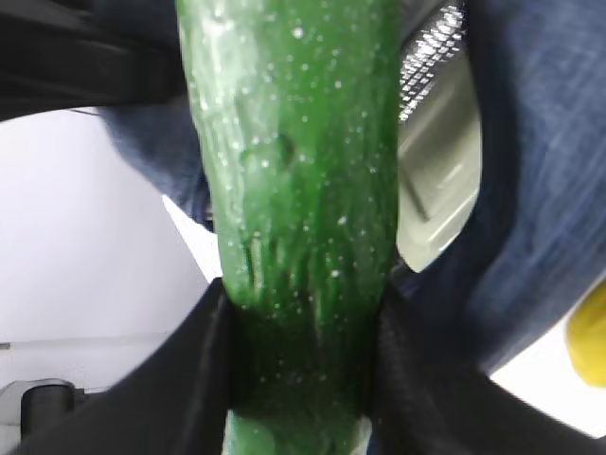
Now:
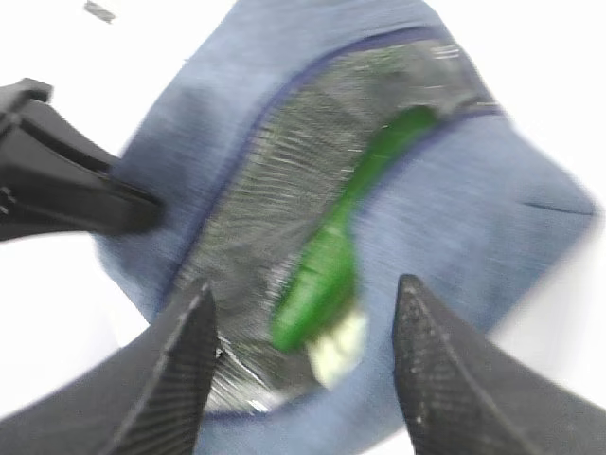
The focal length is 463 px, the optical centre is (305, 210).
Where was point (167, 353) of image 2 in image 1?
on the gripper
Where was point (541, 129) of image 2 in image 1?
out of view
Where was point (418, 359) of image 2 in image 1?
on the gripper
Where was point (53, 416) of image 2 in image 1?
on the gripper
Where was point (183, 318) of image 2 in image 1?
on the gripper
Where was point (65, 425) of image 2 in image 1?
on the gripper
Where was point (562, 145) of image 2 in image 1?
out of view
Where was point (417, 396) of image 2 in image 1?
on the gripper
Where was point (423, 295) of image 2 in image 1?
on the gripper
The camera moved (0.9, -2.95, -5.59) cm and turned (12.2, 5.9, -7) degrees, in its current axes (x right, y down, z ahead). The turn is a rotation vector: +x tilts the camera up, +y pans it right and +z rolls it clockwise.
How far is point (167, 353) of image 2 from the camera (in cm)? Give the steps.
Match in image 1: it moves with the camera, so can't triangulate
Depth ≈ 8.2 cm
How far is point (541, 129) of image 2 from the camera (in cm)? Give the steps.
Match in image 1: out of view, so can't triangulate
Depth ≈ 31.3 cm
